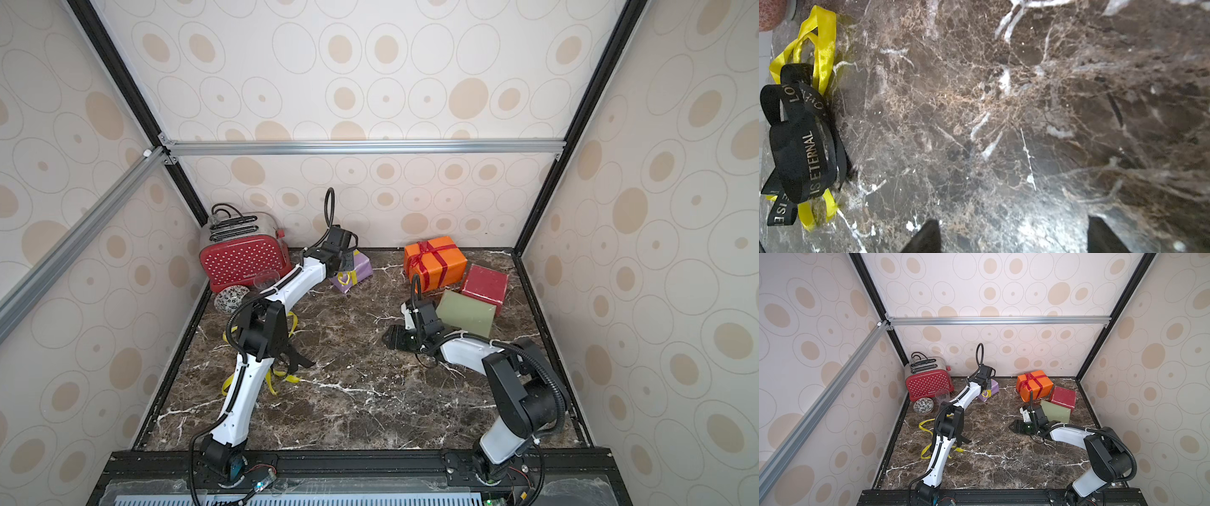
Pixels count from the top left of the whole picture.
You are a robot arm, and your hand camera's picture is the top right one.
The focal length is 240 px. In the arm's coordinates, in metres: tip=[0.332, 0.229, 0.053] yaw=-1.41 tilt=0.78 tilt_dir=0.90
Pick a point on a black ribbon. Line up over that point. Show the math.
Black ribbon: at (802, 143)
Where the gripper would land: (1057, 200)
Error right in the picture ~ -0.337 m
Error up in the picture ~ 0.010 m
Picture right, in the arm's axes = (cos(yaw), sin(yaw)) = (cos(-1.41), sin(-1.41)) = (0.160, -0.987)
Picture up, in the arm's axes = (-sin(yaw), cos(yaw)) = (0.987, 0.160)
Move = error right * picture right + error up * picture up = -0.337 * (0.160, -0.987) + 0.010 * (0.987, 0.160) = (-0.044, 0.334) m
Target = tip + move = (0.332, 0.229) + (-0.044, 0.334) = (0.288, 0.563) m
Length of the move = sqrt((-0.044)**2 + 0.334**2) = 0.337 m
Already lined up (within 0.02 m)? 0.337 >= 0.02, so no
